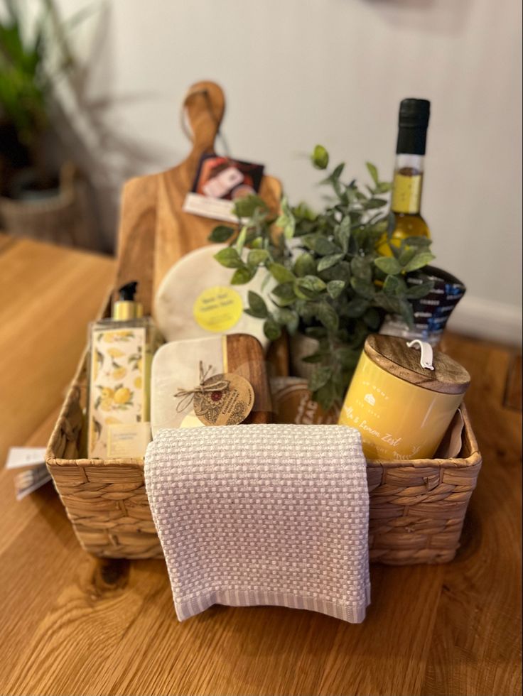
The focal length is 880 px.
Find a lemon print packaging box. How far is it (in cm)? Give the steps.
Pixel: (120, 380)
Opposite edges: (114, 457), (128, 283)
Size in the image = √((128 − 114)² + (457 − 283)²) = 175 px
True size ≈ 16.9 cm
Depth = focal length × true size / size in the image = 880 × 16.9 / 175 = 85.0 cm
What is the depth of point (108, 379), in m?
0.857
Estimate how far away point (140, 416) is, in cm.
84.2
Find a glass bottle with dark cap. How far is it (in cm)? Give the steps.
Pixel: (408, 172)
Opposite edges: (390, 255), (416, 99)
Size in the image = √((416 − 390)² + (255 − 99)²) = 158 px
True size ≈ 15.3 cm
Depth = focal length × true size / size in the image = 880 × 15.3 / 158 = 85.2 cm
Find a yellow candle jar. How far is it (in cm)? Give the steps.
Pixel: (402, 398)
Opposite edges: (374, 458), (428, 344)
Size in the image = √((428 − 374)² + (458 − 344)²) = 126 px
True size ≈ 10.9 cm
Depth = focal length × true size / size in the image = 880 × 10.9 / 126 = 76.1 cm
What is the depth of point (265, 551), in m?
0.753
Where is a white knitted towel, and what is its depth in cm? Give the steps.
Pixel: (262, 516)
Opposite edges: (145, 478), (367, 548)
Size in the image = √((367 − 145)² + (548 − 478)²) = 233 px
True size ≈ 19.3 cm
Depth = focal length × true size / size in the image = 880 × 19.3 / 233 = 72.9 cm
